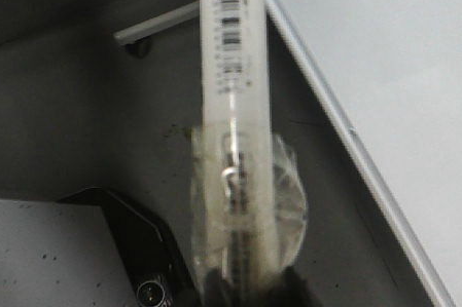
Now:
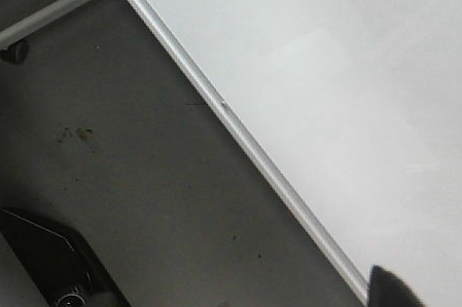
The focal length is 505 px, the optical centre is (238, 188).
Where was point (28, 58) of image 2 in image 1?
[151, 54]
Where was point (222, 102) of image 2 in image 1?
[350, 128]
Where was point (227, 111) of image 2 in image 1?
[355, 139]
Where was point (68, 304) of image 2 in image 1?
[149, 290]
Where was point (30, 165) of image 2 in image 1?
[135, 153]
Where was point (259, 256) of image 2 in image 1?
[336, 283]
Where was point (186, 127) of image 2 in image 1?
[285, 143]
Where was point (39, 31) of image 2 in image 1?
[166, 31]
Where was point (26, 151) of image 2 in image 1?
[134, 140]
